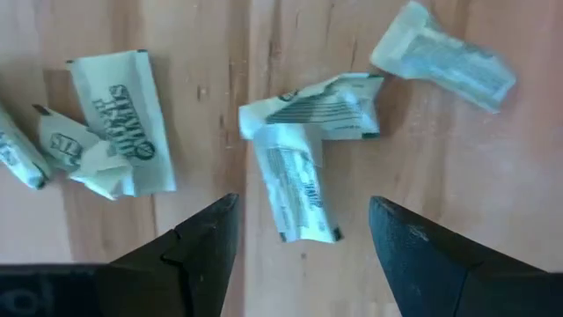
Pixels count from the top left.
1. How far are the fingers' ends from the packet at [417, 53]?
Looks like 79 mm.
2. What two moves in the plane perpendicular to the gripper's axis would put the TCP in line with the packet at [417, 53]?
Move the gripper 46 mm right and 57 mm up.
